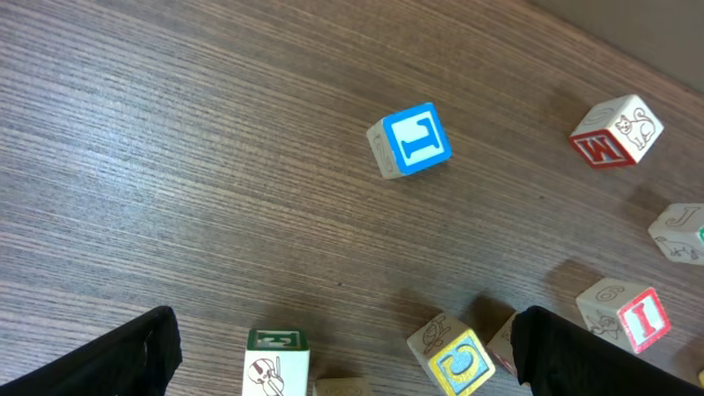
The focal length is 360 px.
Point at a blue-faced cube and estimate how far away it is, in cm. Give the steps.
Pixel: (407, 136)
Opposite edges: (374, 154), (443, 129)
Size in pixels = √((443 - 374)² + (154 - 129)²) = 73 px
True size ≈ 4.0 cm
Distance from the camera = focal length · true size / size in pixels = 360 · 4.0 / 73 = 19.7 cm
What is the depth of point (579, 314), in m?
0.235
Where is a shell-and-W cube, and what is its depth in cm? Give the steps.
Pixel: (614, 136)
Opposite edges: (592, 108), (641, 157)
Size in pixels = √((641 - 592)² + (157 - 108)²) = 69 px
True size ≈ 4.3 cm
Distance from the camera = focal length · true size / size in pixels = 360 · 4.3 / 69 = 22.4 cm
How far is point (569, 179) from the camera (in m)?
0.236
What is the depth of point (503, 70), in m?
0.227
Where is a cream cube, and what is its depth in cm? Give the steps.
Pixel: (675, 231)
Opposite edges: (675, 204), (675, 261)
Size in pixels = 261 - 204 = 57 px
True size ≈ 3.9 cm
Distance from the camera = focal length · true size / size in pixels = 360 · 3.9 / 57 = 24.6 cm
